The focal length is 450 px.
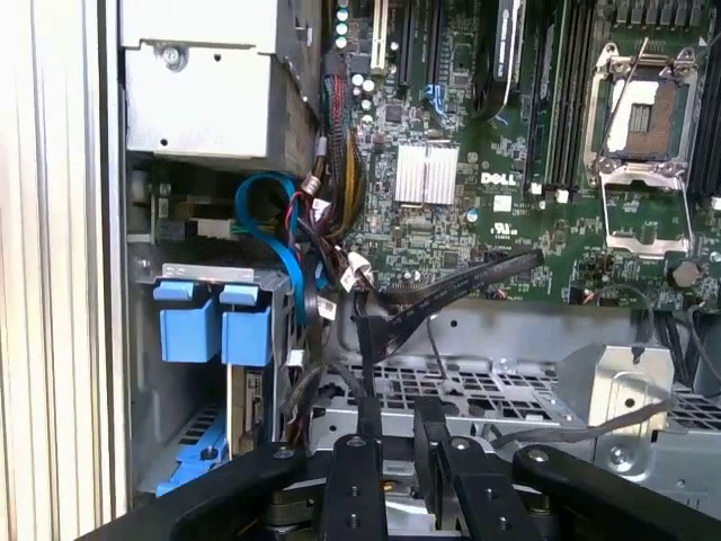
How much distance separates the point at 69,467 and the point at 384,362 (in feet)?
0.71

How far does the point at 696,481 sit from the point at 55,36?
1.376 ft

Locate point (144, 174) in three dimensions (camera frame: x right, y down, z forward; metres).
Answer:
(-0.105, -0.049, 0.214)

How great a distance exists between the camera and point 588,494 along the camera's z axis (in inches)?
3.66

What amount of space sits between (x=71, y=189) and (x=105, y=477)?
5.31 inches

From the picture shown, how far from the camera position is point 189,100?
7.47 inches

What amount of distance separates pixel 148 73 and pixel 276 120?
0.185 ft

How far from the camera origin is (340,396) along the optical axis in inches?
11.87

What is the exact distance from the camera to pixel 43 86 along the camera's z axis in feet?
0.59

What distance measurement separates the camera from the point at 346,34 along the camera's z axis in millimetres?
314

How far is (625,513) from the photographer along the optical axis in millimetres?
85

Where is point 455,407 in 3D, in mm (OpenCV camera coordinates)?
(61, 86, 289)

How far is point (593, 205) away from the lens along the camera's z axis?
334 millimetres

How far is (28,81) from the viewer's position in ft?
0.59

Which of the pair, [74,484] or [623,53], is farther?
[623,53]

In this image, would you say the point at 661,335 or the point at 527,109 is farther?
the point at 661,335
